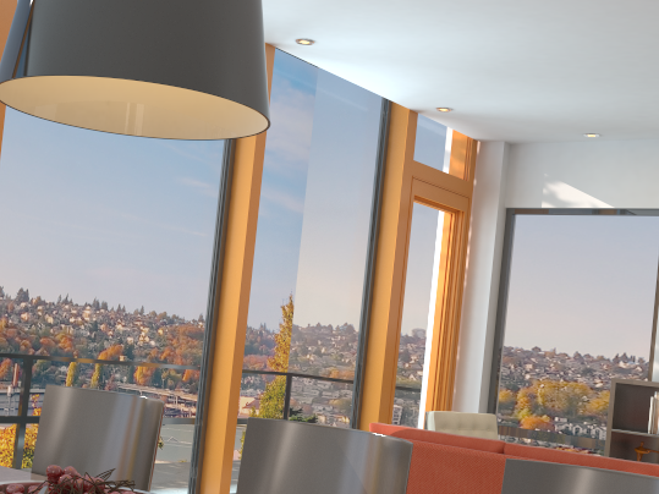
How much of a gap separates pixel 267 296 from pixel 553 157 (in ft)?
10.9

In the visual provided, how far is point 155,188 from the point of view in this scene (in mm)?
6736

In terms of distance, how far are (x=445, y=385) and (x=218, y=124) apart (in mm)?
7528

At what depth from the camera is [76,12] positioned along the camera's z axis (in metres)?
1.96

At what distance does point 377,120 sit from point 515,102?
112 cm

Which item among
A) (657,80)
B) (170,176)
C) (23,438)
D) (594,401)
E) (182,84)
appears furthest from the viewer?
(594,401)

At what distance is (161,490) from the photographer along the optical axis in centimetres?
685

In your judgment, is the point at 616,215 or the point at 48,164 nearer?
the point at 48,164

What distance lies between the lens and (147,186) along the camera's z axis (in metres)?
6.67

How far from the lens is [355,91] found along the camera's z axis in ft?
28.3

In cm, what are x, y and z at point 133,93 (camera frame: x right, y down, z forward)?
(-45, -35, 247)

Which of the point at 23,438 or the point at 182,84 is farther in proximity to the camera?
the point at 23,438

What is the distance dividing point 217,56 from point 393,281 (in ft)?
22.6

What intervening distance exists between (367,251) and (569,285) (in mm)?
1931

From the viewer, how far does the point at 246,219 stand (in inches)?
284

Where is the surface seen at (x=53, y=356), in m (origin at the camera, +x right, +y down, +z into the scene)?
(-1.57, 0.62, 6.05)

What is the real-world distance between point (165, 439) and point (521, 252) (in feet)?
13.9

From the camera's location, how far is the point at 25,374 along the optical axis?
19.3 feet

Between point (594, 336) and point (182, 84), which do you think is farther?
point (594, 336)

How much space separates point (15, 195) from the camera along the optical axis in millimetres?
5793

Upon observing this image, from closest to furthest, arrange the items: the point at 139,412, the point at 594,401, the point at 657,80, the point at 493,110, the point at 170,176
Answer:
the point at 139,412
the point at 170,176
the point at 657,80
the point at 493,110
the point at 594,401

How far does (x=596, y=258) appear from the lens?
31.2 feet

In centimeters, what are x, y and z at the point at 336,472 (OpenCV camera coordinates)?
(2, 56, 270)
